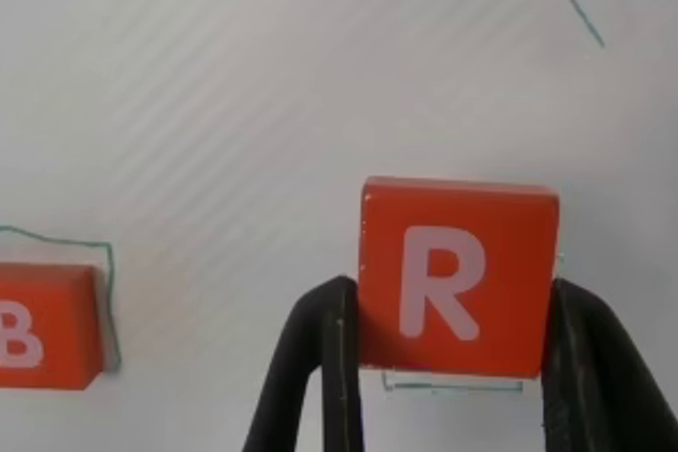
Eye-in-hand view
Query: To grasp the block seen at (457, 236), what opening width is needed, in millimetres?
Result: 29 millimetres.
